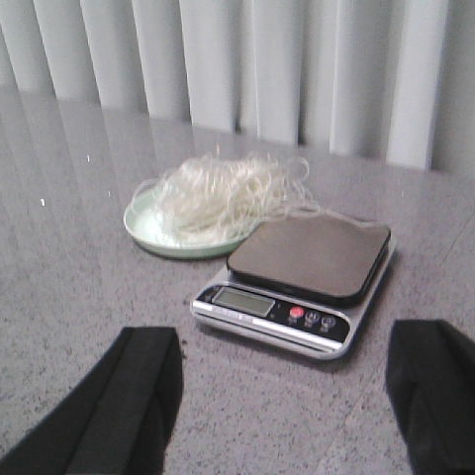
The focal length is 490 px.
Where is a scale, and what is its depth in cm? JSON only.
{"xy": [296, 298], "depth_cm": 44.0}
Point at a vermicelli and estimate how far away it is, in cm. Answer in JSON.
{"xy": [219, 193], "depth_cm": 54.4}
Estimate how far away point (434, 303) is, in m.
0.47
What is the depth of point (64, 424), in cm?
8.2
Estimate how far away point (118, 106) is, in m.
1.10
